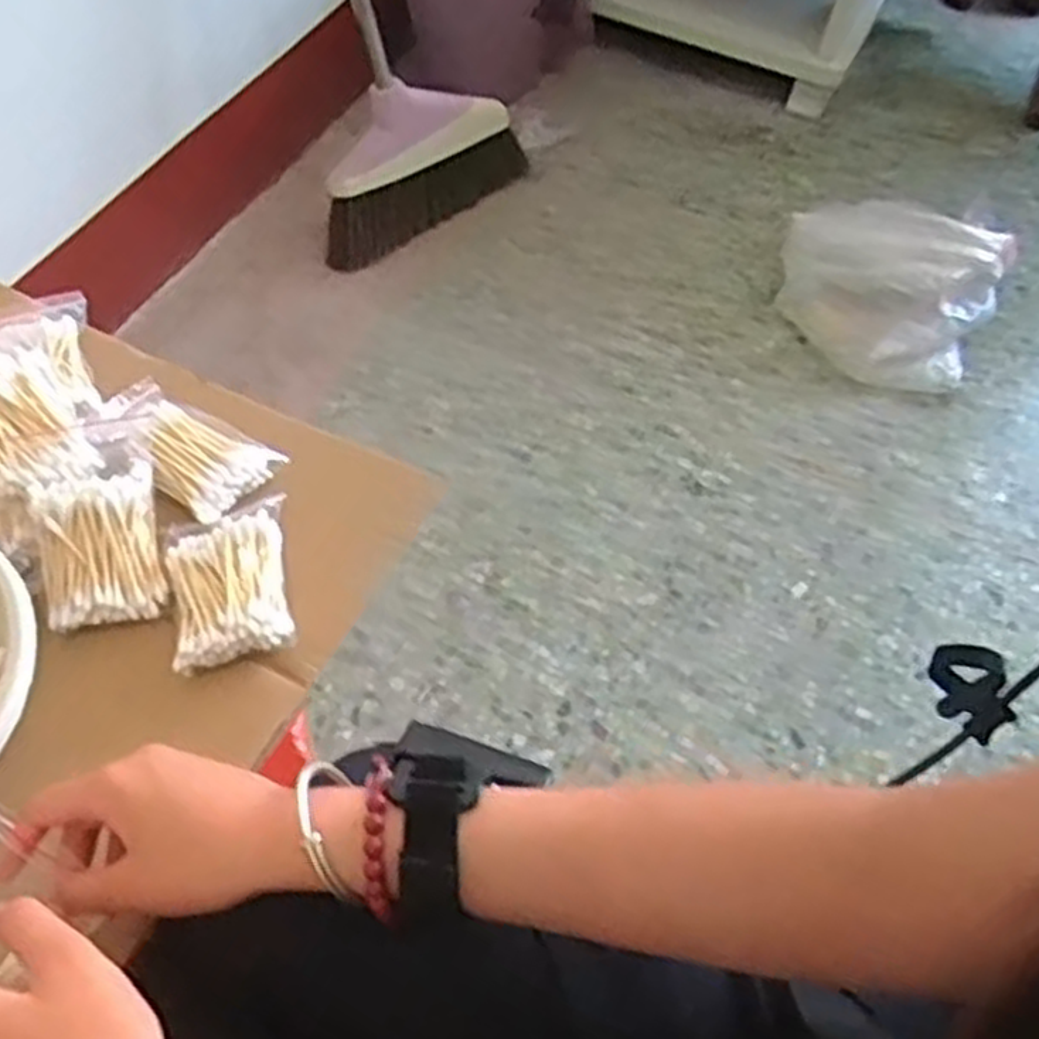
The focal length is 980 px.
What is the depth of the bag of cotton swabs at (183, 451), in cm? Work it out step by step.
Endpoints: (102, 404), (258, 490)
Actual span ≈ 10.5 cm
Span in the image = sqrt((258 - 102)^2 + (490 - 404)^2) = 178 px
Distance = focal length * actual span / span in the image = 980 * 10.5 / 178 = 57.8 cm
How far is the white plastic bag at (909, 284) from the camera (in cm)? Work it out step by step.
Endpoints: (781, 245), (994, 311)
Actual span ≈ 30.0 cm
Span in the image = sqrt((994 - 781)^2 + (311 - 245)^2) = 223 px
Distance = focal length * actual span / span in the image = 980 * 30.0 / 223 = 131.8 cm
